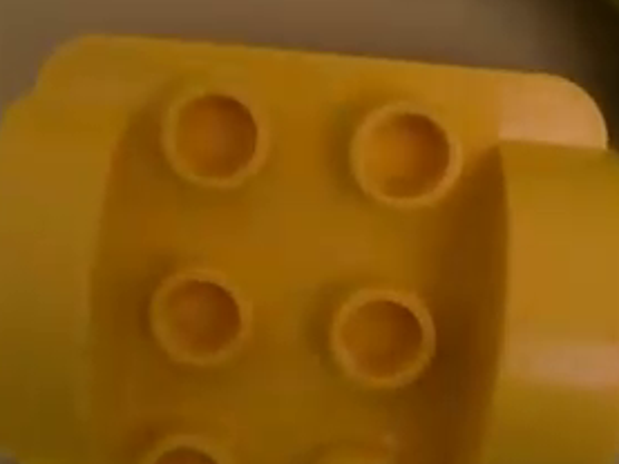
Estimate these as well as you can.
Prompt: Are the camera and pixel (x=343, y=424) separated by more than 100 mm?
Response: no

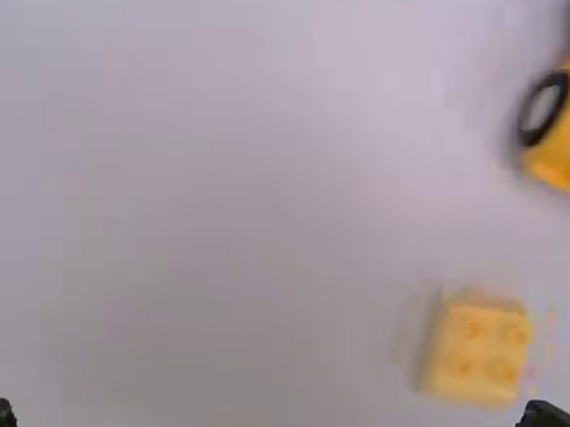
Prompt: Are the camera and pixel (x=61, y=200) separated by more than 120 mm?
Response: yes

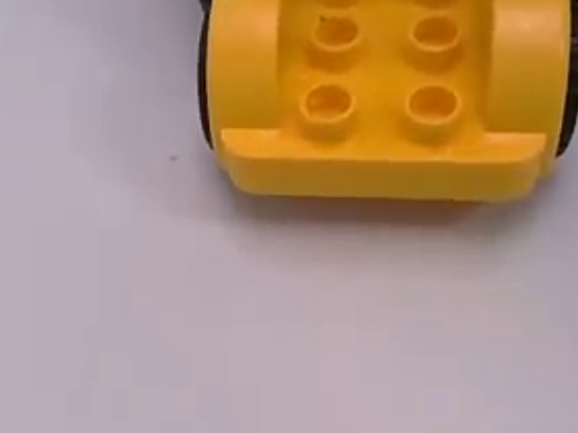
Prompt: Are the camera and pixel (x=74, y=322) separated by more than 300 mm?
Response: no

